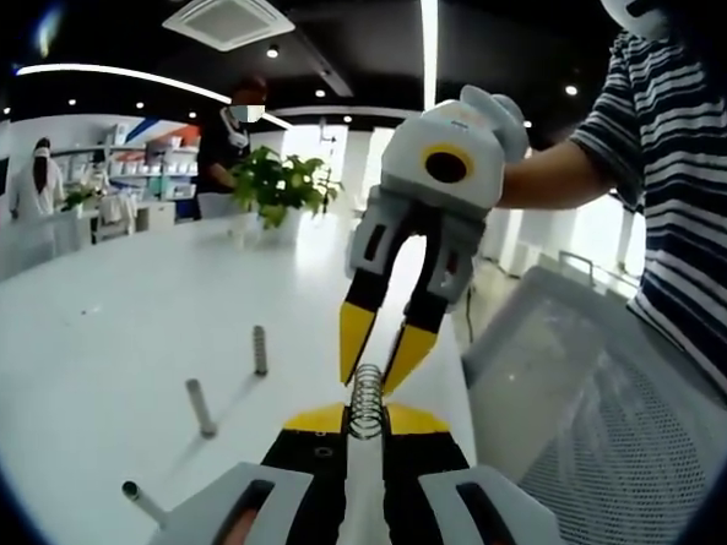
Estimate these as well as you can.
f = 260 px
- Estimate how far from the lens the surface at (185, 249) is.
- Around 0.656 m.
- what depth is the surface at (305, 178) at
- The surface at (305, 178) sits about 0.768 m away.
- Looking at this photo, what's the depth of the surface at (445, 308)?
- That's 0.151 m.
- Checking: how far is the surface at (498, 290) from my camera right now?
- The surface at (498, 290) sits about 3.274 m away.
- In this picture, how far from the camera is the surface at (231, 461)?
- That's 0.140 m.
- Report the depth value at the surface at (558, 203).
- About 0.244 m from the camera.
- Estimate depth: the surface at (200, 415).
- Looks like 0.149 m.
